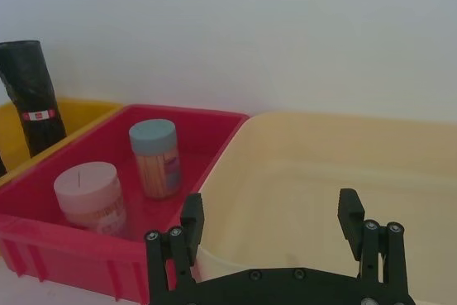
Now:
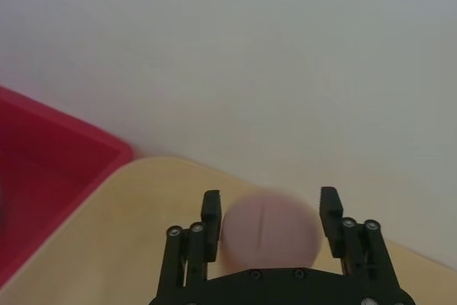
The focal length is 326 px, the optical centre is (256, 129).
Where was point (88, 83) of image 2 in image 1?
[208, 88]
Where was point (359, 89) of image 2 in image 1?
[385, 17]
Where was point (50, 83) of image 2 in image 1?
[183, 98]
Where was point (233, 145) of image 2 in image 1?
[315, 92]
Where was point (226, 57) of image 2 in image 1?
[294, 31]
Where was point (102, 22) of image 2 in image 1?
[212, 41]
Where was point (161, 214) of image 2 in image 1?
[279, 161]
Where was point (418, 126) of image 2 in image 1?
[434, 25]
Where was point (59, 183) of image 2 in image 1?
[204, 161]
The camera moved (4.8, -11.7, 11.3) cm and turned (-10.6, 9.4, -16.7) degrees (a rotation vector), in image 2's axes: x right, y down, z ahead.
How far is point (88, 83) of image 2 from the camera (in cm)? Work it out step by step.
Match in image 1: (208, 88)
Lens distortion: small
Corrected for the turn = (208, 88) rotated by (10.6, -9.4, 16.7) degrees = (173, 1)
Disparity in x = 173 − 88 = 85 px
Pixels from centre = 173 − 256 = -83 px
Depth = (focal length × move right − pixels from centre × move ahead) / disparity = (326 × 4.8 − (-83) × 11.3) / 85 = (1564.8 − (-937.9)) / 85 = 2502.7 / 85 = 29.4 cm
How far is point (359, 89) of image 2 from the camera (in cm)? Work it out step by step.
Match in image 1: (385, 17)
Lens distortion: small
Corrected for the turn = (385, 17) rotated by (10.6, -9.4, 16.7) degrees = (369, -10)
Disparity in y = -10 − 89 = -99 px
Pixels from centre = -10 − 129 = -139 px
Depth = (focal length × move down − pixels from centre × move ahead) / disparity = (326 × (-11.7) − (-139) × 11.3) / (-99) = (-3814.2 − (-1570.7)) / (-99) = -2243.5 / (-99) = 22.7 cm
